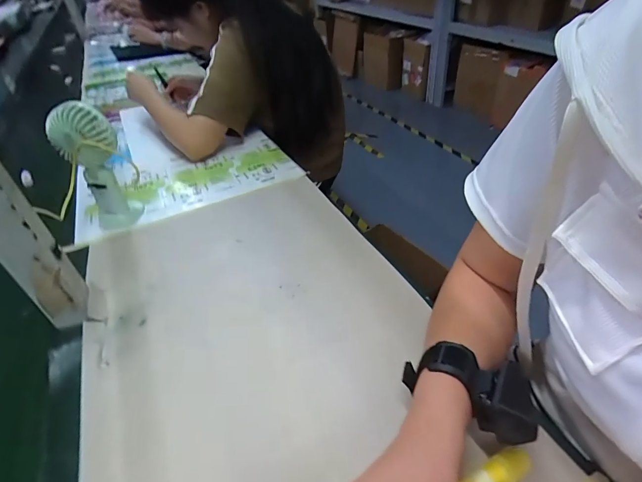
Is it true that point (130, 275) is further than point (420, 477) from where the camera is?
Yes

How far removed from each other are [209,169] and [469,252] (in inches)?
20.44

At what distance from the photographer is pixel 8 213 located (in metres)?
0.343

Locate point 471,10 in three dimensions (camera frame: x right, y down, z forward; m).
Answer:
(0.944, -1.451, 2.341)

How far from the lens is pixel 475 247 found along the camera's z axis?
0.389 m

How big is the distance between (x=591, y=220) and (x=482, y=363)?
180mm

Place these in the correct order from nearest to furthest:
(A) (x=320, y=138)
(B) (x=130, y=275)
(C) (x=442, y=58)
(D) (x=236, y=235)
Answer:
1. (B) (x=130, y=275)
2. (D) (x=236, y=235)
3. (A) (x=320, y=138)
4. (C) (x=442, y=58)

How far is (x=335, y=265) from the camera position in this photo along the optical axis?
49.6 centimetres

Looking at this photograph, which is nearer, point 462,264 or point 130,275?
point 462,264

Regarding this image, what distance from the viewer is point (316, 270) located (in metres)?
0.487

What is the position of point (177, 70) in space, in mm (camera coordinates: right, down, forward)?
(-519, -619, 1348)

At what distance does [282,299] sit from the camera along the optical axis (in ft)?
1.512

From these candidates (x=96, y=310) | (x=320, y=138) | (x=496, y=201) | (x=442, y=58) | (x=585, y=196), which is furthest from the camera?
(x=442, y=58)

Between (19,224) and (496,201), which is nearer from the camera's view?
(496,201)

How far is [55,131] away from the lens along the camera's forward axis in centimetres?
49.6

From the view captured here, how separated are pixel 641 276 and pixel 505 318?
0.162m

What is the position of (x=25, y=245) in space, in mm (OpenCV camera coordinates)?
(-289, 5, 364)

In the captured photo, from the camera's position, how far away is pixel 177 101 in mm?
1077

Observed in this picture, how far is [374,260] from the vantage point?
48.9 centimetres

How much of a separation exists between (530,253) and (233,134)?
0.670 m

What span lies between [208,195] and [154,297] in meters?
0.237

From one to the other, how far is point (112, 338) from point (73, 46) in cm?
173.8

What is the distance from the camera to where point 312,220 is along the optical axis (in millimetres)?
587
